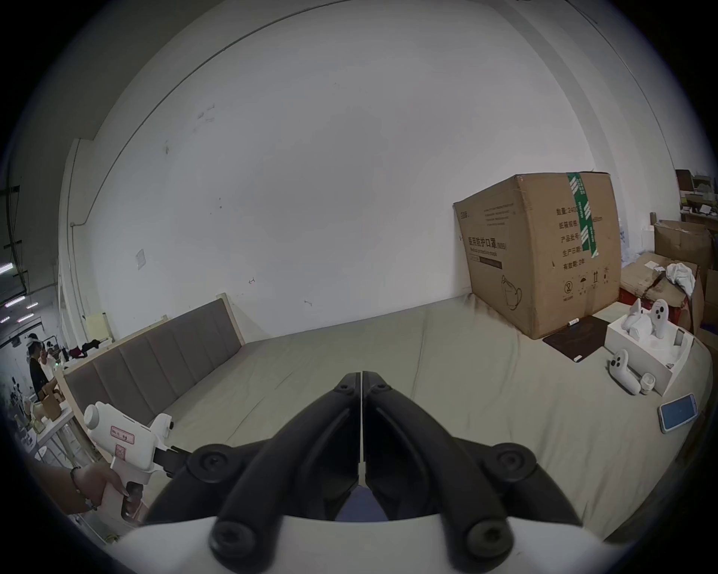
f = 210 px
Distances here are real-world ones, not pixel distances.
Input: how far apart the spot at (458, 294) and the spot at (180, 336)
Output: 1529 mm.
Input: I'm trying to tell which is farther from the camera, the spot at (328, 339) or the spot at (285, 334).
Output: The spot at (285, 334).
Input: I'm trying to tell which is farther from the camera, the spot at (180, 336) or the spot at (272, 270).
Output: The spot at (272, 270).
